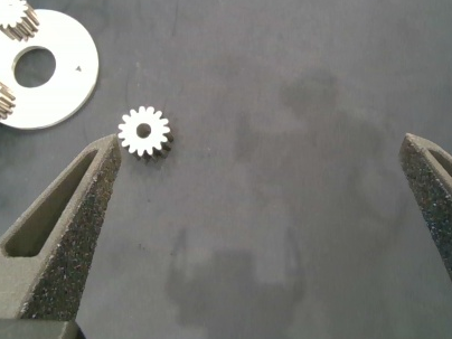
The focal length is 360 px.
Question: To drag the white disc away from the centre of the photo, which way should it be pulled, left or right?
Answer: Left.

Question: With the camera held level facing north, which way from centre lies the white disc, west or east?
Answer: West.

